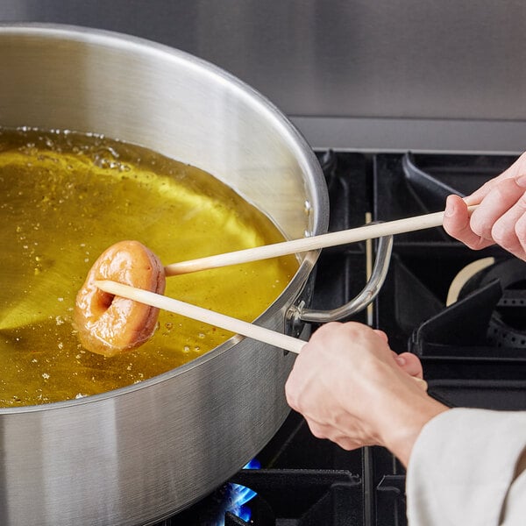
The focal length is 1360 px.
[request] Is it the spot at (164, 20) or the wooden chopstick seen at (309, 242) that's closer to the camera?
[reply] The wooden chopstick seen at (309, 242).
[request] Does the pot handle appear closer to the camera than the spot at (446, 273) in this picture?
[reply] Yep.
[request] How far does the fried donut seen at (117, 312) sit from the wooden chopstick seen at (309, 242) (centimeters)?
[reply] 15.5 cm.
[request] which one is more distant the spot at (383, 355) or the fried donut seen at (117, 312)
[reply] The fried donut seen at (117, 312).
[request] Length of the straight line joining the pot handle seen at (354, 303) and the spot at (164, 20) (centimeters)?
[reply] 43.3 cm.
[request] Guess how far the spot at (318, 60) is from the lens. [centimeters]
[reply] 127.4 cm.
